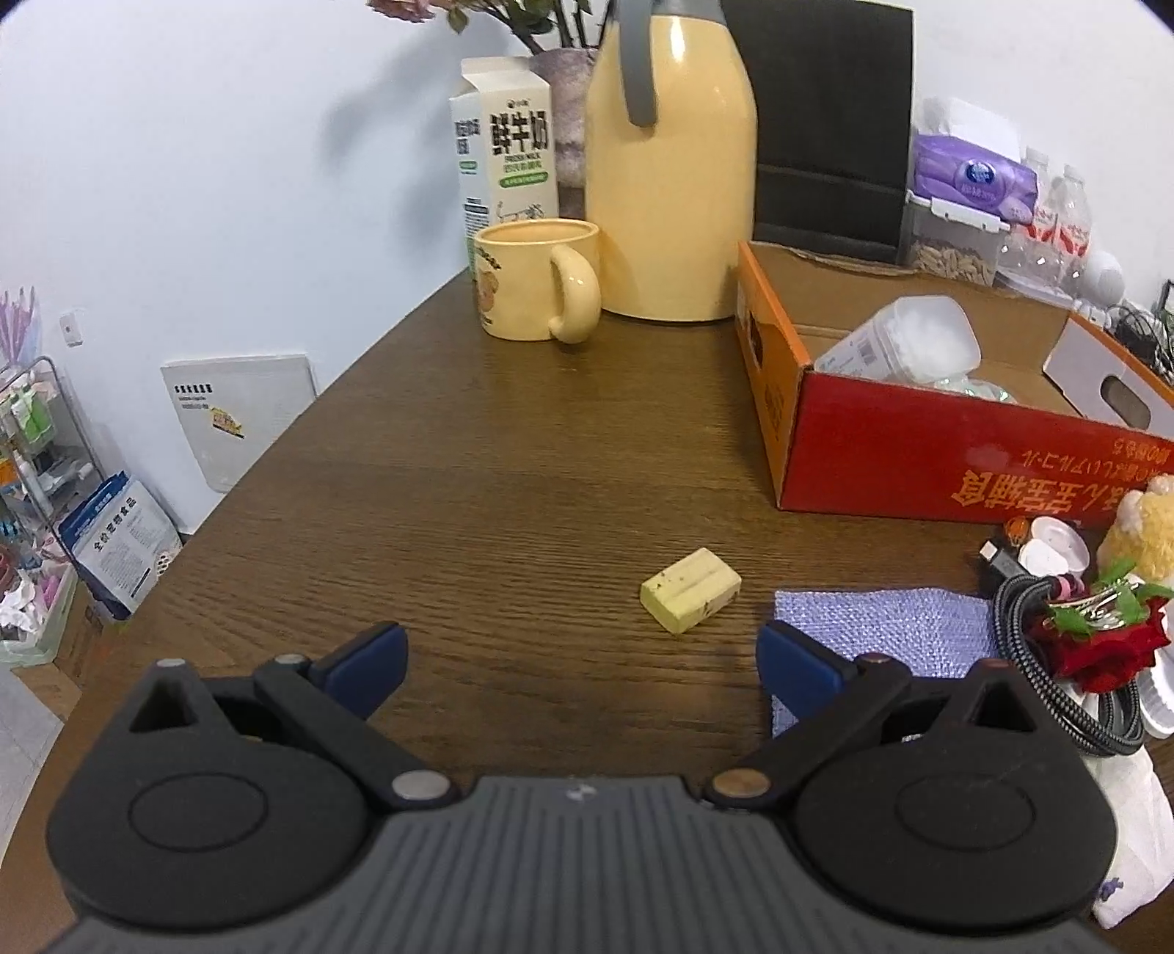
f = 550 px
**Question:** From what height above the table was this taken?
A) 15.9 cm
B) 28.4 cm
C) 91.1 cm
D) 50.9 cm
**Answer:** A) 15.9 cm

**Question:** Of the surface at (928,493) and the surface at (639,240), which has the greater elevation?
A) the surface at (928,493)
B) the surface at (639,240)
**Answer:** B) the surface at (639,240)

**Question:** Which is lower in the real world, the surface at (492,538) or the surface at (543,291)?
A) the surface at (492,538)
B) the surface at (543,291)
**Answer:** A) the surface at (492,538)

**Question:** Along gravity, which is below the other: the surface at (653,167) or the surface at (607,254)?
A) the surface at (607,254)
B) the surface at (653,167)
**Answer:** A) the surface at (607,254)

